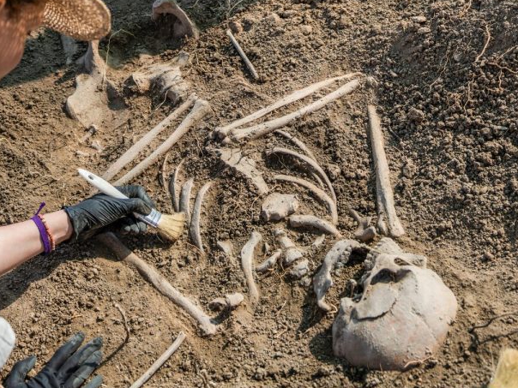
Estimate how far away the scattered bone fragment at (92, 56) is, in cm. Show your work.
Endpoints: (92, 40), (92, 74)
Real size ≈ 19.2 cm
Size in pixels = 74 − 40 = 34 px
Focal length ≈ 820 px
Depth = focal length × real size / size in pixels = 820 × 19.2 / 34 = 463.1 cm
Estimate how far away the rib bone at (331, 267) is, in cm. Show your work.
Endpoints: (351, 239), (316, 306)
Real size ≈ 31.6 cm
Size in pixels = √((351 − 316)² + (306 − 239)²) = 76 px
Depth = focal length × real size / size in pixels = 820 × 31.6 / 76 = 340.9 cm
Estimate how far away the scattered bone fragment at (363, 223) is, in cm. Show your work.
Endpoints: (355, 210), (355, 239)
Real size ≈ 12.5 cm
Size in pixels = 239 − 210 = 29 px
Depth = focal length × real size / size in pixels = 820 × 12.5 / 29 = 353.4 cm
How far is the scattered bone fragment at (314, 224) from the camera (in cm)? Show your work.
Endpoints: (287, 221), (340, 232)
Real size ≈ 24.0 cm
Size in pixels = √((340 − 287)² + (232 − 221)²) = 54 px
Depth = focal length × real size / size in pixels = 820 × 24.0 / 54 = 364.4 cm
